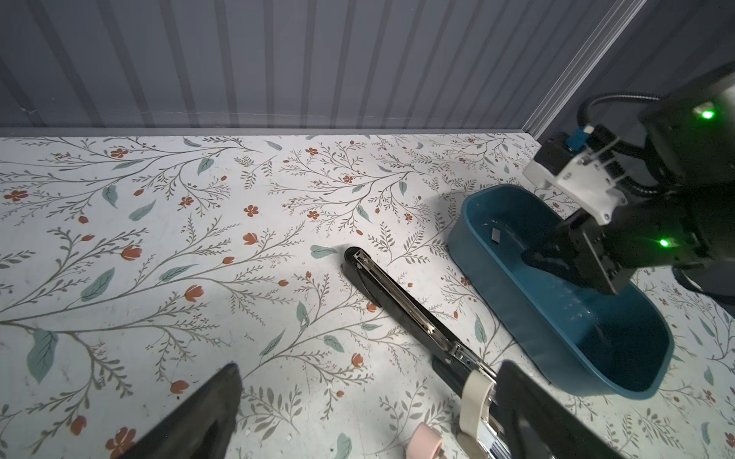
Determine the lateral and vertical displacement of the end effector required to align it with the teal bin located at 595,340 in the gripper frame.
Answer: right by 29.8cm, then down by 18.2cm
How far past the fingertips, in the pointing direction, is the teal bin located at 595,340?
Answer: 17.3cm
